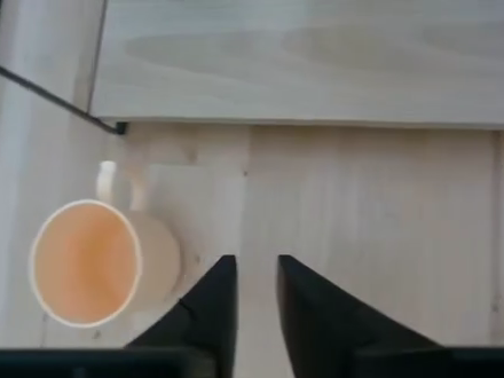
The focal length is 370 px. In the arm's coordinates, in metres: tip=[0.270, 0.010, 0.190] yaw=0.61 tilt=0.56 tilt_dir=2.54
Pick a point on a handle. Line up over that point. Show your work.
Handle: at (108, 166)
Spot straight below the gripper: (291, 275)
Gap right in the picture ≈ -0.127 m
Gap up in the picture ≈ 0.079 m
Picture right, in the arm's axes = (cos(yaw), sin(yaw)) = (cos(0.61), sin(0.61)) = (0.820, 0.573)
Picture up, in the arm's axes = (-sin(yaw), cos(yaw)) = (-0.573, 0.820)
Move = gap right · picture right + gap up · picture up = -0.127 · (0.820, 0.573) + 0.079 · (-0.573, 0.820) = (-0.149, -0.008) m
Target = tip + move = (0.270, 0.010) + (-0.149, -0.008) = (0.121, 0.002) m
Length of the move = √((-0.149)² + (-0.008)²) = 0.149 m
Lined up before the move (within 0.02 m)? 0.149 ≥ 0.02, so no
